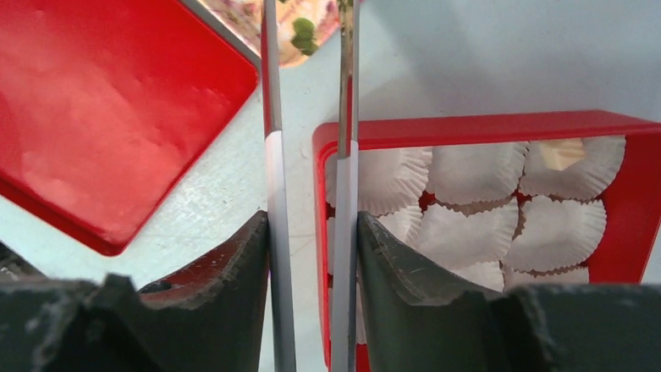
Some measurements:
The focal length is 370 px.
- How far should the hand move laterally to line up with the red box located at [636, 194]? I need it in mm. No need to be exact.
- 252 millimetres to the right
- How much does the wrist need to advance for the fingertips to be even with the red lid? I need it in mm. No need to be exact.
- 133 millimetres
- How far forward is the red box located at [636, 194], measured from the fingertips along where the gripper points? I need it in mm. No need to be exact.
- 84 millimetres
- If the gripper were to line up with the red lid, would it shift left or right?
- left
